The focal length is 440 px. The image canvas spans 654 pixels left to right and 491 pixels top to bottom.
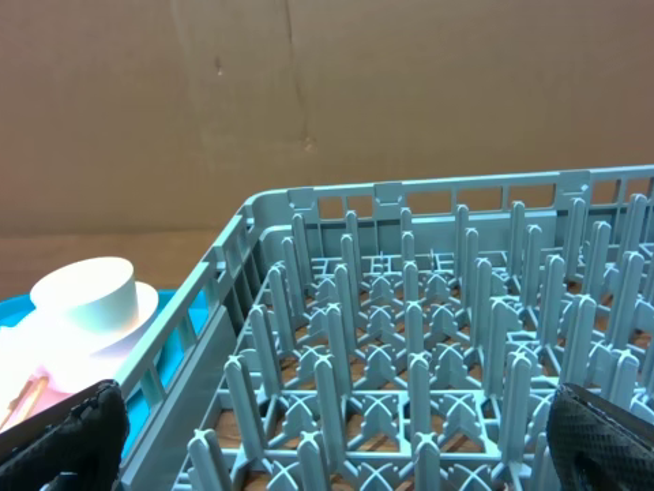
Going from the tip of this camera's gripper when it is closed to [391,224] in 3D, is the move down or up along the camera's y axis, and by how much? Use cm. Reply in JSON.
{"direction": "up", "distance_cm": 5.8}

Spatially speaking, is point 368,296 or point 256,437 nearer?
point 256,437

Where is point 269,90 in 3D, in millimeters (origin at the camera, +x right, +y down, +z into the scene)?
(-75, -202, 577)

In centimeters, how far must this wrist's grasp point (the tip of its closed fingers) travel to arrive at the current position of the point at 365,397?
24.4

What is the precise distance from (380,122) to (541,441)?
1.388 feet

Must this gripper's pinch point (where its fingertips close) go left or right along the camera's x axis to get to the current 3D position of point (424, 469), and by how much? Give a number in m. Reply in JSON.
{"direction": "right", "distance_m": 0.052}

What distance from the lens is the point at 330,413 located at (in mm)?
261

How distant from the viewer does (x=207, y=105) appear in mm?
599

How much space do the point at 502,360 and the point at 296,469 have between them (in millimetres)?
150

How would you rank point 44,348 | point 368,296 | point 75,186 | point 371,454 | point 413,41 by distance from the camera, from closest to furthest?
point 371,454
point 44,348
point 368,296
point 413,41
point 75,186

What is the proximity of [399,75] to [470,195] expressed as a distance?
0.563 feet

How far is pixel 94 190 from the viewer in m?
0.694

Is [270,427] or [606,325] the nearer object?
[270,427]

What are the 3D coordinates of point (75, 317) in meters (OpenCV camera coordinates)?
(-0.190, 0.054, 0.336)

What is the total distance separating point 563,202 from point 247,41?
1.367 feet

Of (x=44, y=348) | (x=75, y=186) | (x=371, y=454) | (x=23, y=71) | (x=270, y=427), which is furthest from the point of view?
(x=75, y=186)

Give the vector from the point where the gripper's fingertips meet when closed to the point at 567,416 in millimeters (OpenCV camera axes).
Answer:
(46, 0, -8)

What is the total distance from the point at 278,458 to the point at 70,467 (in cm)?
23.0

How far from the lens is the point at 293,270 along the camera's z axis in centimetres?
45.9

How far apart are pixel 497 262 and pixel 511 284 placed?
0.041 m

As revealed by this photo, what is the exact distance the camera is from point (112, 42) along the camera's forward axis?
58.5 centimetres

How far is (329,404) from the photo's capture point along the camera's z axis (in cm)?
25.9

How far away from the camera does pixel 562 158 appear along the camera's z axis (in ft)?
1.806

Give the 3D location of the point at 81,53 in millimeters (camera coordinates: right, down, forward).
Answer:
(-333, -259, 599)

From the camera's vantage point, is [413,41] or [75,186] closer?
[413,41]

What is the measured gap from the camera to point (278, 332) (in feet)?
1.263

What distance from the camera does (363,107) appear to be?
56.5 cm
